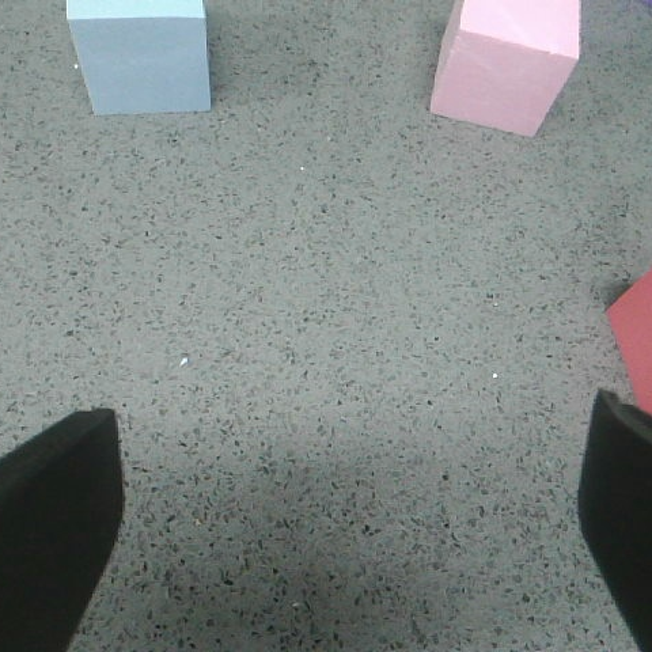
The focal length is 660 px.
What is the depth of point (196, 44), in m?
0.32
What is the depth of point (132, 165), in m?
0.34
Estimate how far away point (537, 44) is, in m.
0.33
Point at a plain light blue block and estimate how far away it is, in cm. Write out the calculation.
Location: (140, 48)
Edge pixels: (79, 57), (207, 57)
Span in the image = 207 - 79 = 128 px
Real span ~ 5.9 cm
Depth = focal length * real span / span in the image = 660 * 5.9 / 128 = 30.4 cm
